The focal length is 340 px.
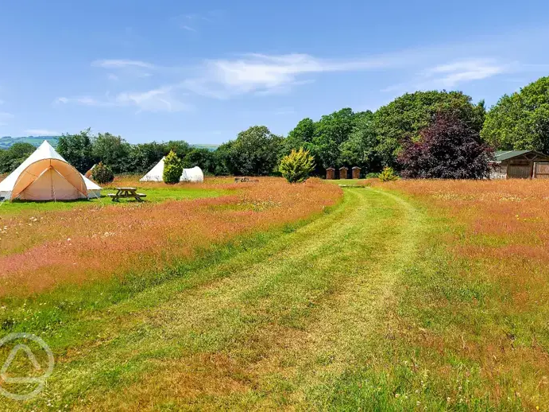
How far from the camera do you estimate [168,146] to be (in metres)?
71.7

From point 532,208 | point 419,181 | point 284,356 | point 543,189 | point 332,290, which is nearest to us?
point 284,356

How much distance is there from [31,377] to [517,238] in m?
12.2

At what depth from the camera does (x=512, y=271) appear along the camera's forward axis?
755 centimetres

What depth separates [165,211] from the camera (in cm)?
1558

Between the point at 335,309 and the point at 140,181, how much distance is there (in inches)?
1762

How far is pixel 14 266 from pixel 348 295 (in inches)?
295

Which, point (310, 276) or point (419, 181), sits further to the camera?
point (419, 181)

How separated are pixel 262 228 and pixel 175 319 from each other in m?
6.54

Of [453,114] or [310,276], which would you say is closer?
[310,276]

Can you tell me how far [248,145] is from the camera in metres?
69.7

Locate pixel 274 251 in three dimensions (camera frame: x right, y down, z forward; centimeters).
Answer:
(0, 142, 1041)

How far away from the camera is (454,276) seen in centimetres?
784

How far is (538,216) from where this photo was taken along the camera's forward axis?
42.9ft

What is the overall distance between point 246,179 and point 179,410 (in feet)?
153

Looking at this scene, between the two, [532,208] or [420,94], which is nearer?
[532,208]

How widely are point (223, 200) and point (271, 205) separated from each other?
312 centimetres

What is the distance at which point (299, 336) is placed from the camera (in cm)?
543

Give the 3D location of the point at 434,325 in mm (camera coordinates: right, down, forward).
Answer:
(2711, 2020, 5670)

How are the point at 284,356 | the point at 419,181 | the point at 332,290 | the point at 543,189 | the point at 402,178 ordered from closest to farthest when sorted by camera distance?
the point at 284,356 < the point at 332,290 < the point at 543,189 < the point at 419,181 < the point at 402,178

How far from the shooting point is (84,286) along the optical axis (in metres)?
7.04

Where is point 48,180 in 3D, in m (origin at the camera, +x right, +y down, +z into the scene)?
(-17.67, -1.96, 26.19)

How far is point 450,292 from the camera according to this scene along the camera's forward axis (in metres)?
6.99
